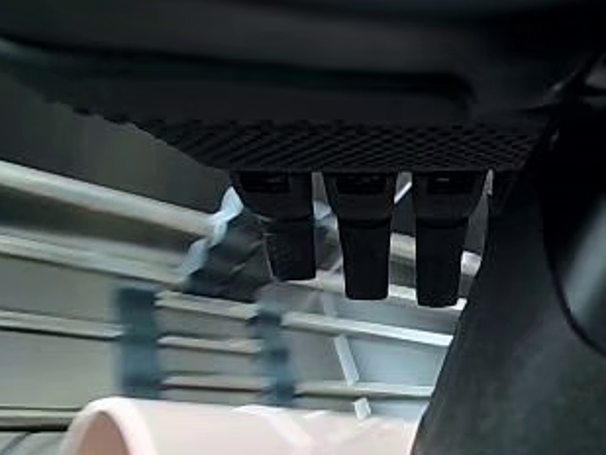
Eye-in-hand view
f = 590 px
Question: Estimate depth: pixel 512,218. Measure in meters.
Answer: approximately 0.061 m

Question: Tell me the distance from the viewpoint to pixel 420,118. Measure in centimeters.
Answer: approximately 6.1 cm

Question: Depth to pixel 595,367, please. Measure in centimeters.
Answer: approximately 5.1 cm

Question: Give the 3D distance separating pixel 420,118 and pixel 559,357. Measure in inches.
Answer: approximately 1.1 in

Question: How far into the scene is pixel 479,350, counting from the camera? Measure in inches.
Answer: approximately 2.5 in

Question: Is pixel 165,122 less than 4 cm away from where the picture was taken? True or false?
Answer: false

